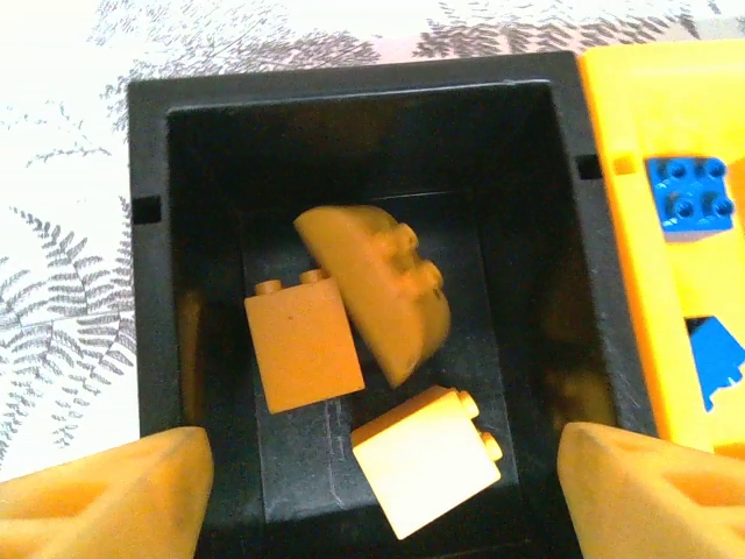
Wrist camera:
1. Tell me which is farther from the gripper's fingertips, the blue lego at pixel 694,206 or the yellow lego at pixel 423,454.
The blue lego
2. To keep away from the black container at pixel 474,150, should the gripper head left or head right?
Left
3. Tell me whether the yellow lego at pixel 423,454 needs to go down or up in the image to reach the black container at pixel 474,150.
Up
